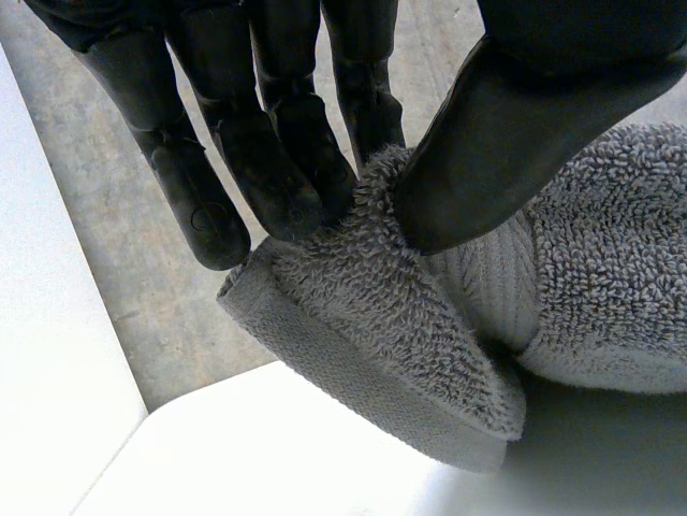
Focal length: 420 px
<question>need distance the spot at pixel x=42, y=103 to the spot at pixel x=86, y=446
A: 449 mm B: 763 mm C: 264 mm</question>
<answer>A</answer>
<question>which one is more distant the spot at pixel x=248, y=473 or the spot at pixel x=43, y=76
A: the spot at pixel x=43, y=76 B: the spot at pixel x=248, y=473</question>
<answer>A</answer>
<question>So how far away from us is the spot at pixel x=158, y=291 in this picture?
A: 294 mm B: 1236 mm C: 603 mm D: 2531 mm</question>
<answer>C</answer>
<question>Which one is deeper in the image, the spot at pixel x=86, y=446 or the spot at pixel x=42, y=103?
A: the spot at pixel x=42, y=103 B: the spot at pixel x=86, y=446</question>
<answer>A</answer>
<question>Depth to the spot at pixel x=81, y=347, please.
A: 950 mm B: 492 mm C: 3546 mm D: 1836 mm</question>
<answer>B</answer>
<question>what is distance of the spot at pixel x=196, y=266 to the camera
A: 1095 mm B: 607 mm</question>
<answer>B</answer>
